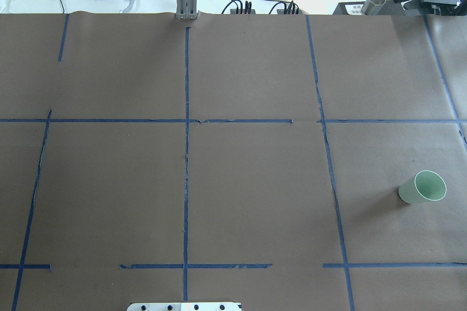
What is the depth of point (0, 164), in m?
0.848
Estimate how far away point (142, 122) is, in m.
0.897
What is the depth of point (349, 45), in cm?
99.3
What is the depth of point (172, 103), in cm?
91.8
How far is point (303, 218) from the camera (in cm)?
79.8
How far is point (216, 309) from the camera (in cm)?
71.0
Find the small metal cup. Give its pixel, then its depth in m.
(371, 7), 1.076 m
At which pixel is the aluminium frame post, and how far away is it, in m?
(186, 9), 0.990 m
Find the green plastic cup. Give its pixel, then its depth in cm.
(426, 185), 79.6 cm
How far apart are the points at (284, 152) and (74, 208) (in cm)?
58.9
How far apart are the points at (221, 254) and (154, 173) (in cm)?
27.8
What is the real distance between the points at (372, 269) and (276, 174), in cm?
32.6
